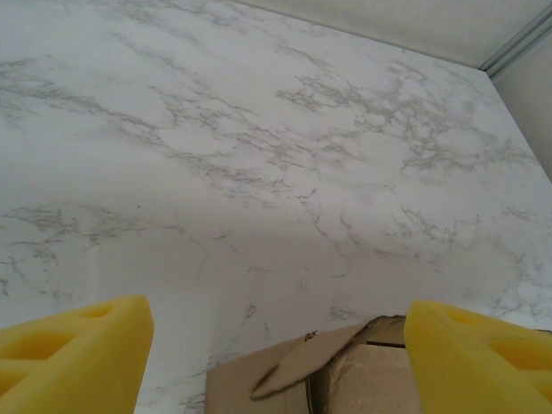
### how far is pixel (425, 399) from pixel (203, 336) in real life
22.0 cm.

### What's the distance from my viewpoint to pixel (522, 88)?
73.8 cm.

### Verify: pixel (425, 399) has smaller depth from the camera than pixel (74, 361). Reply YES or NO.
NO.

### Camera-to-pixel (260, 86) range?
43.6 cm.

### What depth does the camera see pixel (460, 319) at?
7.9 cm.

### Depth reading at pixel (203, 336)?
27.5 cm.

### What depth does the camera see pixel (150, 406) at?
24.0 cm.

